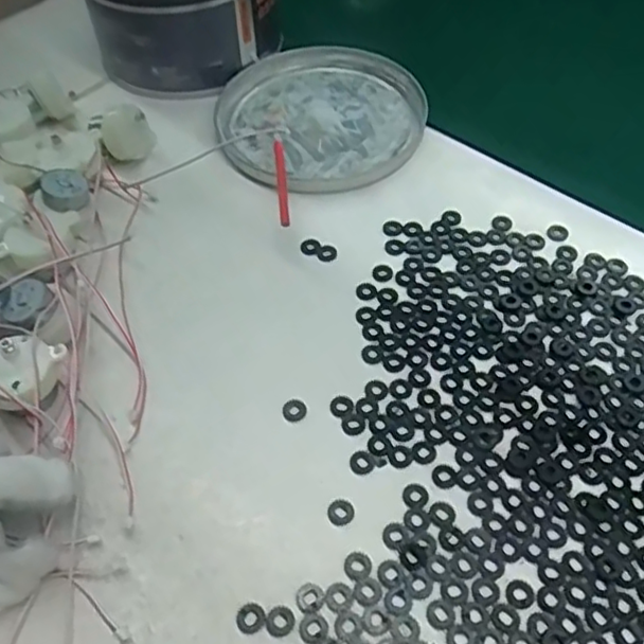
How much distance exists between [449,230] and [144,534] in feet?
0.716

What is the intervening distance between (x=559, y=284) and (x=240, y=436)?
17.7 cm

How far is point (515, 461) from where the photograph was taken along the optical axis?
11.53 inches

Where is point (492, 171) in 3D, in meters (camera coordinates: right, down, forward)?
(0.098, -0.087, 0.393)

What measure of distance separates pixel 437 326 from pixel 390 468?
7.9 cm

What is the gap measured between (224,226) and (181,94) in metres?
0.118

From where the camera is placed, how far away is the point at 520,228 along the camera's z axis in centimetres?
37.2

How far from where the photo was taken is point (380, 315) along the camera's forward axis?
1.120 feet

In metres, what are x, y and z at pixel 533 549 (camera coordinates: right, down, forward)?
(0.083, 0.089, 0.271)

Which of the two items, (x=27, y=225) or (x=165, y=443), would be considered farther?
(x=27, y=225)

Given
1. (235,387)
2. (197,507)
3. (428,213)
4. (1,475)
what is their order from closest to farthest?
(1,475) < (197,507) < (235,387) < (428,213)

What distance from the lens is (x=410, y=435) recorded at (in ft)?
0.992

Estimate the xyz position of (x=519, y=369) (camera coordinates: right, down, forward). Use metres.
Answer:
(0.092, 0.022, 0.320)

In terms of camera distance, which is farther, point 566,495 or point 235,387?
point 235,387

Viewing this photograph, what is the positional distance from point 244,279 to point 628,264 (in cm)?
19.9

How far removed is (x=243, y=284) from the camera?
359 millimetres

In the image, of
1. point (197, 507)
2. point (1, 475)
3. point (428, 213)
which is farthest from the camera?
point (428, 213)

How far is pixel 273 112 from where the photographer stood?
440 mm

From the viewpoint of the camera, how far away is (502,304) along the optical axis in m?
0.343

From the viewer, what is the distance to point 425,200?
384 millimetres

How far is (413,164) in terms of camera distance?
0.403m

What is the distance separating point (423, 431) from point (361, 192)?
0.505 feet
